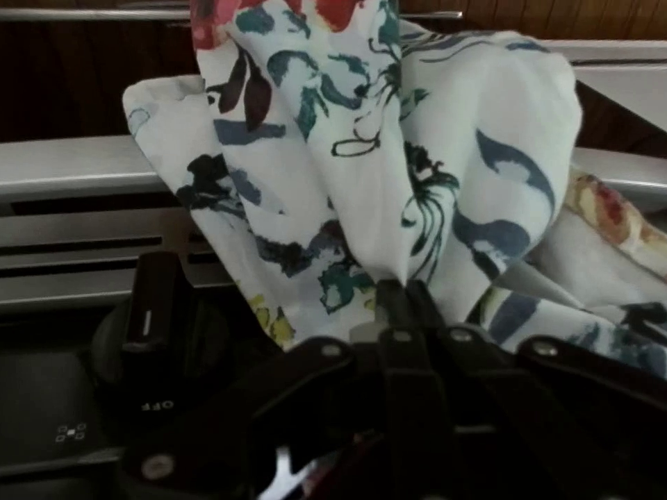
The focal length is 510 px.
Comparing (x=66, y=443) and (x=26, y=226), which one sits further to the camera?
(x=26, y=226)

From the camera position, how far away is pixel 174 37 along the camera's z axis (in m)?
0.84

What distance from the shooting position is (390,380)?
0.10 metres

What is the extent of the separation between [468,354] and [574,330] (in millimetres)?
68

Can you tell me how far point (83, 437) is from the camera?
0.557 ft

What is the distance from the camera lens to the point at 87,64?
85.2cm

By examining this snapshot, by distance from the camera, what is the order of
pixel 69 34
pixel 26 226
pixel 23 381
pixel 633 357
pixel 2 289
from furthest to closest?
pixel 69 34, pixel 26 226, pixel 2 289, pixel 23 381, pixel 633 357

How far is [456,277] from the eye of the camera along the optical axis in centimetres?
16.7

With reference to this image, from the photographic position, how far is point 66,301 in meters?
0.22

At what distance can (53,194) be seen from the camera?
0.21 meters

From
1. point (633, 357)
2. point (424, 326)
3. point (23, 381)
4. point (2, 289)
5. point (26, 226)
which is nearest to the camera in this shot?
point (424, 326)

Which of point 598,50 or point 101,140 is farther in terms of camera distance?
point 598,50

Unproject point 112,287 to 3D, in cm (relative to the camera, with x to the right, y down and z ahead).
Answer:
(-10.1, 1.7, 22.8)

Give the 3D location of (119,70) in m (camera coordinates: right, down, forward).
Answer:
(-0.369, -0.309, 0.864)

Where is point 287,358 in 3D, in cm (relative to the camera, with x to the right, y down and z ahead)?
(-1.0, 2.5, 11.5)

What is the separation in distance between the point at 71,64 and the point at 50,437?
850 millimetres

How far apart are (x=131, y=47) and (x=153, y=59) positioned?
0.04 meters

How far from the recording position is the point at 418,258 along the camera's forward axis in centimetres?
16.3

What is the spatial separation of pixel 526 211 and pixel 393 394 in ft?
0.32

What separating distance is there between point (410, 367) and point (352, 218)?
0.216 feet

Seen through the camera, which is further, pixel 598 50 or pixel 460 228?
pixel 598 50

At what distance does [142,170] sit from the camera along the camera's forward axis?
0.21 meters

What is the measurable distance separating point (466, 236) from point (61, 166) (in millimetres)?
168
